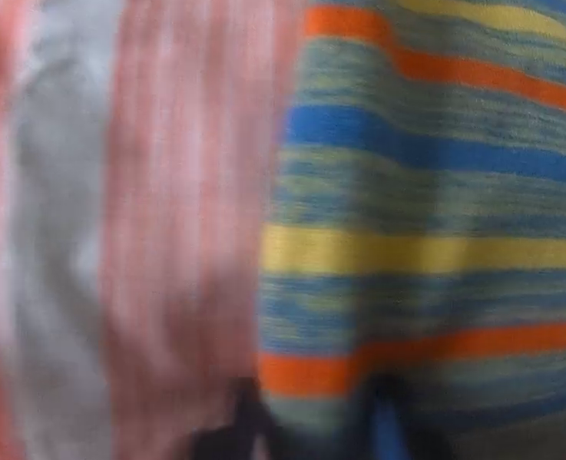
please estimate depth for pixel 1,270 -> 11.3 cm.
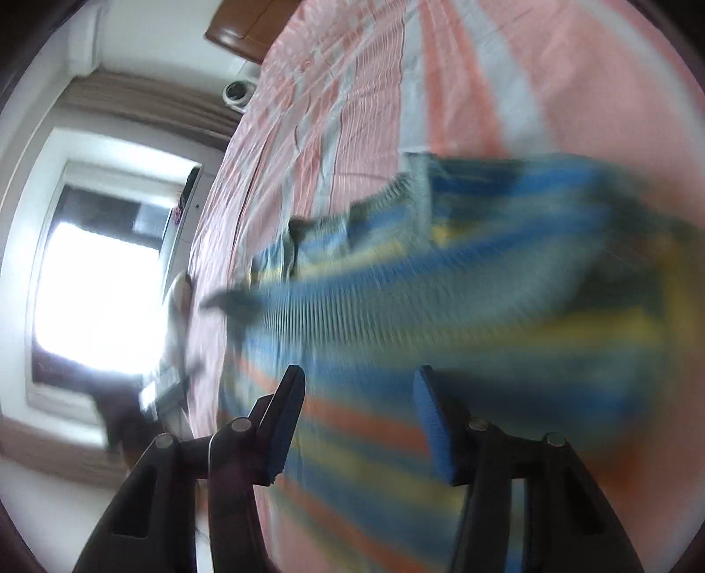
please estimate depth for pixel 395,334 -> 14.8 cm.
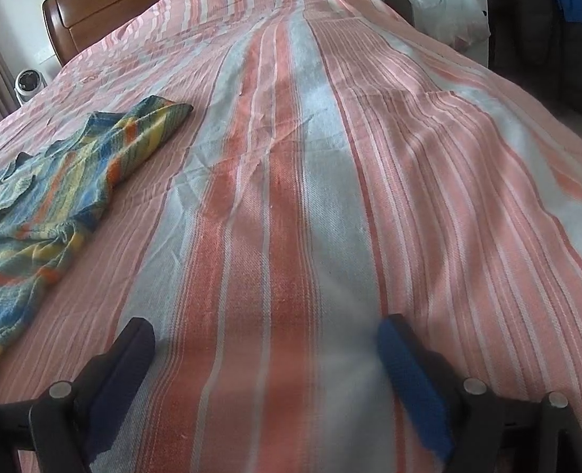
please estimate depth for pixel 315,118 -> 19.8 cm.
